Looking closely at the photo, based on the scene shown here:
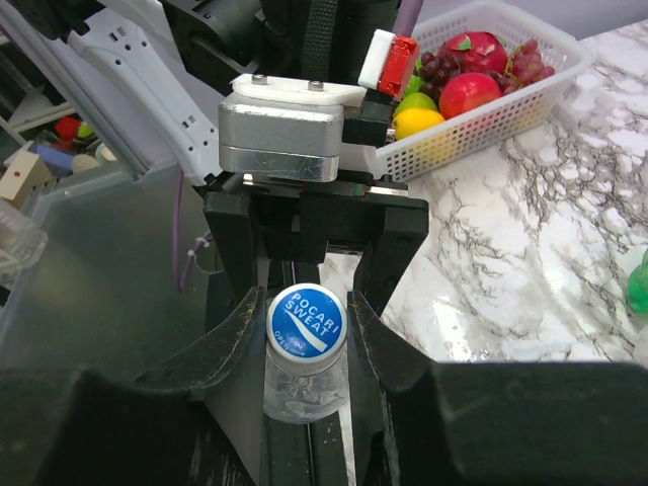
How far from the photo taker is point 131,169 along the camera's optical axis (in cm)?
78.1

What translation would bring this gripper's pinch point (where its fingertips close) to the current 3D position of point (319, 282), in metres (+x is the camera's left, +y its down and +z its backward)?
(0.004, 0.031, -0.381)

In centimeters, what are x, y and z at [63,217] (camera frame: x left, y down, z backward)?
(52.4, -5.6, -78.2)

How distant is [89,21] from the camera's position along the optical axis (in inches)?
14.89

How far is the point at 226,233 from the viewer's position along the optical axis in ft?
0.620

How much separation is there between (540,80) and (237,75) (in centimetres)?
45.9

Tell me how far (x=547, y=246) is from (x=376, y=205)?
37.5cm

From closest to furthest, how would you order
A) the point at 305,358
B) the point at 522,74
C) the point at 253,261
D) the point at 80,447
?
the point at 80,447 → the point at 305,358 → the point at 253,261 → the point at 522,74

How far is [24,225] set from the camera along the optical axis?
70.8cm

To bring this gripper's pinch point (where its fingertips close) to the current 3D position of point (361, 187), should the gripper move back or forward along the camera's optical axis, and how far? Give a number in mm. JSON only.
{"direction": "forward", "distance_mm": 39}

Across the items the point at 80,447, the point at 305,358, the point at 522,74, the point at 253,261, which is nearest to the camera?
the point at 80,447

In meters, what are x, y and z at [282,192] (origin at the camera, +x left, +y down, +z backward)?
(0.021, -0.025, -0.194)

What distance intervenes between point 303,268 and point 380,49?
1.424 ft

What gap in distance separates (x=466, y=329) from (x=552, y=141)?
1.067 feet

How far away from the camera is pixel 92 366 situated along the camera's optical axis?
1.782 ft

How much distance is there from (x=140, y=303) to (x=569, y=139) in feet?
2.201

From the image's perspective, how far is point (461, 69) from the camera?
0.593 meters

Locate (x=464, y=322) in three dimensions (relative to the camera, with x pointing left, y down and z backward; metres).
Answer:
(-0.155, 0.087, -0.446)

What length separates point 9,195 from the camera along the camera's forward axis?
1569 millimetres

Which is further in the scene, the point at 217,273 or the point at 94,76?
the point at 94,76

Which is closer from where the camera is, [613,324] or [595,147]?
[613,324]

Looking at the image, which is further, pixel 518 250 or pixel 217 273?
pixel 217 273

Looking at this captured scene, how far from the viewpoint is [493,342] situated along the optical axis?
16.67 inches

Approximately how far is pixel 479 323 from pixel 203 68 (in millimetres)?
370

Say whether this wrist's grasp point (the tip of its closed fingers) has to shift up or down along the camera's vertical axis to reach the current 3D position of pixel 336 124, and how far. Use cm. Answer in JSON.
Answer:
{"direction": "up", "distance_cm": 5.8}

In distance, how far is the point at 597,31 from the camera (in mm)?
730

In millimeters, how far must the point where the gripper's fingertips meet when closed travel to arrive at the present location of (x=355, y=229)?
72
